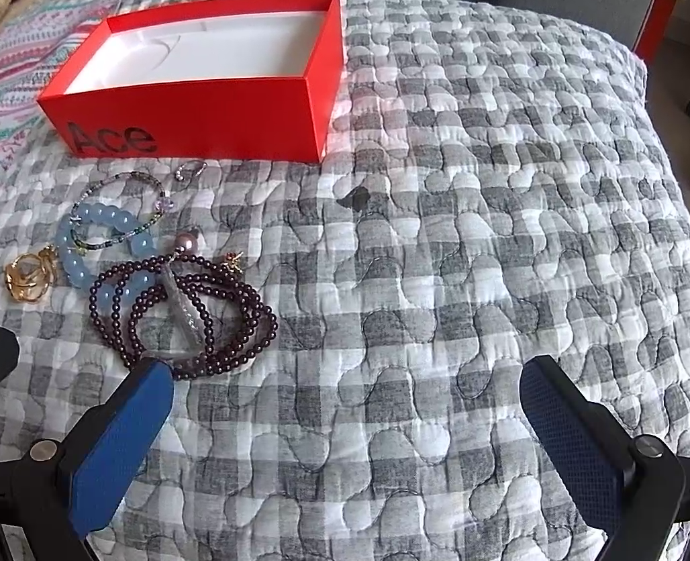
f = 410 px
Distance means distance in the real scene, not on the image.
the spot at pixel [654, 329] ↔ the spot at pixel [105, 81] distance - 35.2 cm
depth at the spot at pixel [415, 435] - 14.9 cm
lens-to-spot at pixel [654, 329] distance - 15.9 cm
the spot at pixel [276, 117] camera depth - 18.6 cm
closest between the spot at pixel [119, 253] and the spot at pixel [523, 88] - The spot at pixel [119, 253]
